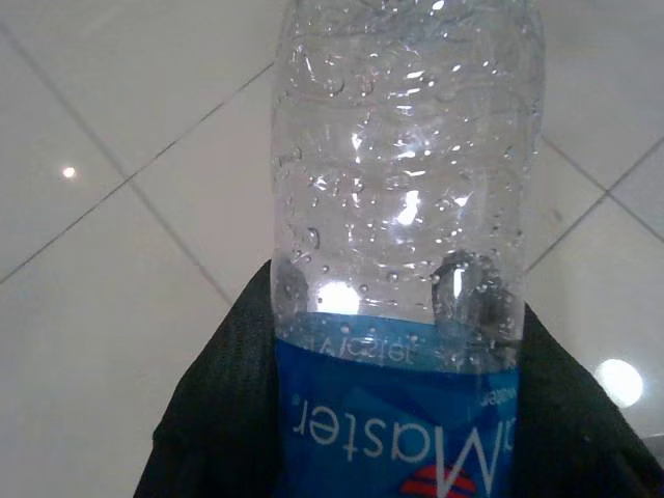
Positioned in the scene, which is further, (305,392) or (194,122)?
(194,122)

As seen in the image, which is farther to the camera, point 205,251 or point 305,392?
point 205,251

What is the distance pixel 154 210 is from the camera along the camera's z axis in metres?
0.69

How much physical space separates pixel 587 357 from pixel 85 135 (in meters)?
0.89

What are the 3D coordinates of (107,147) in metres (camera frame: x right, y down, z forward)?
(-0.396, -0.180, 0.734)

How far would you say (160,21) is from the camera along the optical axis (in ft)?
2.63

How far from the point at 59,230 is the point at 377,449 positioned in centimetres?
79.2

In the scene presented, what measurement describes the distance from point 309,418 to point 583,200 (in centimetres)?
69.6

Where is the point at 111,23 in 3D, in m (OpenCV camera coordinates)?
(-0.428, -0.440, 0.806)

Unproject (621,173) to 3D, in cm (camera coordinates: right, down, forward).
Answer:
(44.8, -11.9, 64.3)

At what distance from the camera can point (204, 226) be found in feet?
2.23

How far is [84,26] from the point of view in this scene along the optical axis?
2.648ft

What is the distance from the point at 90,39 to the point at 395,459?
3.211ft

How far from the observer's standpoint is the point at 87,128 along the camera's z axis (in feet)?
2.46

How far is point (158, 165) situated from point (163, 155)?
21mm

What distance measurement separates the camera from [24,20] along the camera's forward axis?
819mm

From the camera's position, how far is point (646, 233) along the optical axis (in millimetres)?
615

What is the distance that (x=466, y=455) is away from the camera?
2.42 inches

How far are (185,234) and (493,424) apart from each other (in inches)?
26.41

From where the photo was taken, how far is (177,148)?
722mm

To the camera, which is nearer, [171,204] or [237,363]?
[237,363]
